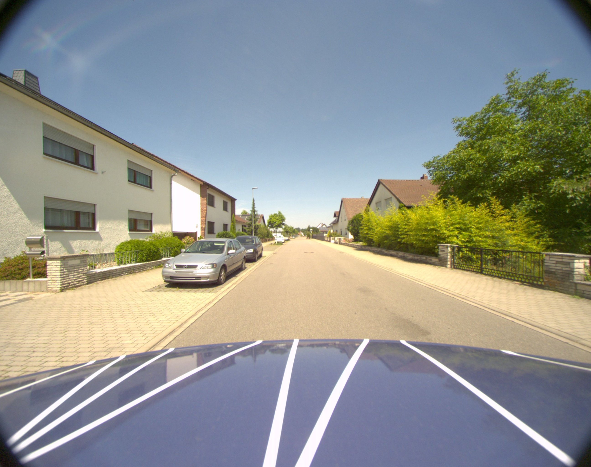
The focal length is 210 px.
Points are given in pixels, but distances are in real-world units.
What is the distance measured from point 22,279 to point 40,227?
294cm

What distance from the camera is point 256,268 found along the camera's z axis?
10583 mm

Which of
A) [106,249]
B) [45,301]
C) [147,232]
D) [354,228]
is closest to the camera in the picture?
[45,301]

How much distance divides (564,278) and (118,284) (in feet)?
40.6

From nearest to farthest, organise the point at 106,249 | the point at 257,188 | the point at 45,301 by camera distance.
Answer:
the point at 45,301 < the point at 106,249 < the point at 257,188

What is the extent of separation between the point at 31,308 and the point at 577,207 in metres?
19.1

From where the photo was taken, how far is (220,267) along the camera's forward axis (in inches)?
253

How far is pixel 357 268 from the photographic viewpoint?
409 inches

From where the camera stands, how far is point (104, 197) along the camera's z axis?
10165 mm

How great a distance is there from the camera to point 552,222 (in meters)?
10.7

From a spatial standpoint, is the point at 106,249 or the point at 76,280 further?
the point at 106,249

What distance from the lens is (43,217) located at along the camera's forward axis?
25.7 feet

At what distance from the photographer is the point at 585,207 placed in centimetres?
891

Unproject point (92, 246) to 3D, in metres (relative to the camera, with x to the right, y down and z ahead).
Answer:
(-9.40, 0.51, 9.58)

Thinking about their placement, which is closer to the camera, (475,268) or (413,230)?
(475,268)

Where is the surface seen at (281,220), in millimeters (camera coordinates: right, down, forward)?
(-2353, -2329, 31856)

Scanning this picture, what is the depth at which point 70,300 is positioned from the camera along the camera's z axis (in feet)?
17.6

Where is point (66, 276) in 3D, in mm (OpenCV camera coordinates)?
(-6327, 1109, 5711)

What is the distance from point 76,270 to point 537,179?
66.7ft

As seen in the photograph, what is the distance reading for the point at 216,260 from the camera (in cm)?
661

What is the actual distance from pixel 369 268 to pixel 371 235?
7202 millimetres

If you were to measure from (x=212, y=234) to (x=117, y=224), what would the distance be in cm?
1160

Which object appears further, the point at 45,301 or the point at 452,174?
the point at 452,174
